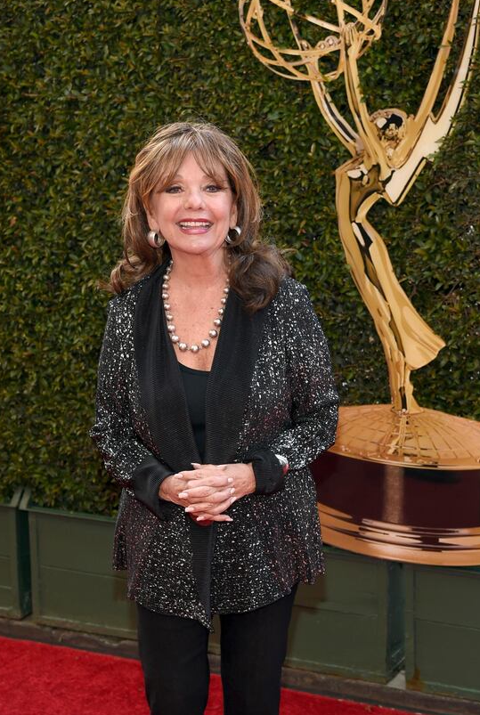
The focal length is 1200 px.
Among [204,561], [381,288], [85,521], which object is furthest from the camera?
[85,521]

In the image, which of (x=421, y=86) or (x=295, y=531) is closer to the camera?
(x=295, y=531)

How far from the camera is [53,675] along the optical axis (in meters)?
4.28

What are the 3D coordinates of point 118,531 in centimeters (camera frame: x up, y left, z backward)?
(-41, 29, -282)

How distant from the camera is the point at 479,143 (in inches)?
147

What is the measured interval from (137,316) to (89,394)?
1931 mm

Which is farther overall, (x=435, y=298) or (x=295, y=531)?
(x=435, y=298)

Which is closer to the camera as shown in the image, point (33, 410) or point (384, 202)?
point (384, 202)

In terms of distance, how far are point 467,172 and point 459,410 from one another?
2.52 ft

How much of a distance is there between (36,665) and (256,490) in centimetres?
216

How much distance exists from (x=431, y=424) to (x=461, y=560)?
0.45 m

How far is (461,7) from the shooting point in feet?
12.2

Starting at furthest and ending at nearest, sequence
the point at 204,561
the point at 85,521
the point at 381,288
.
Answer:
the point at 85,521
the point at 381,288
the point at 204,561

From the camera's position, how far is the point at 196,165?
258 cm

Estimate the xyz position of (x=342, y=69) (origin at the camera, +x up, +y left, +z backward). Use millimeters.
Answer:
(901, -321, -3797)

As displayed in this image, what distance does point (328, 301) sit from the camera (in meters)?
4.11

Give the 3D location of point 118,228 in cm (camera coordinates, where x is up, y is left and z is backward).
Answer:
(47, 44, -439)

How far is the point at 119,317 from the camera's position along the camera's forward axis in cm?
270

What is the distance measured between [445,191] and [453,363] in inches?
21.9

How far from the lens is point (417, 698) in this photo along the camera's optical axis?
3955mm

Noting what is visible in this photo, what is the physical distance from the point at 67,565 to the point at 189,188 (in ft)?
7.98

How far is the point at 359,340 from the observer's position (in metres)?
4.10

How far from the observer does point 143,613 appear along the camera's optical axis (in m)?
2.70
